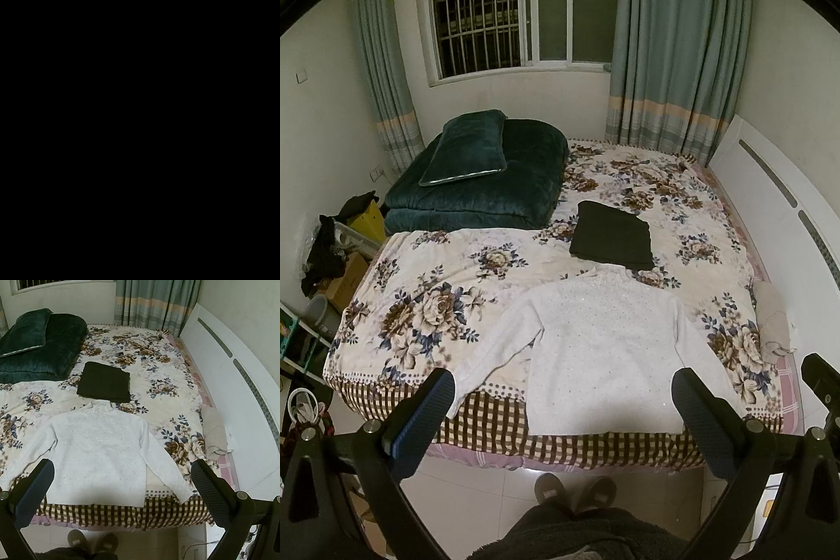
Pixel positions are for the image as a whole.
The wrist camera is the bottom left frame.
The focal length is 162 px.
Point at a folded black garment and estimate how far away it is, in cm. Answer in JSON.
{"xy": [105, 381], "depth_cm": 94.3}
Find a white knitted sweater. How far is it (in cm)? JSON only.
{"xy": [96, 450], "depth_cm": 74.6}
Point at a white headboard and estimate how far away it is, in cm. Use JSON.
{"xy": [242, 381], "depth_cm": 76.4}
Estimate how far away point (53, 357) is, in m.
0.947
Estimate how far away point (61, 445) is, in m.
0.738
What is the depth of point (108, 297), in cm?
142.1
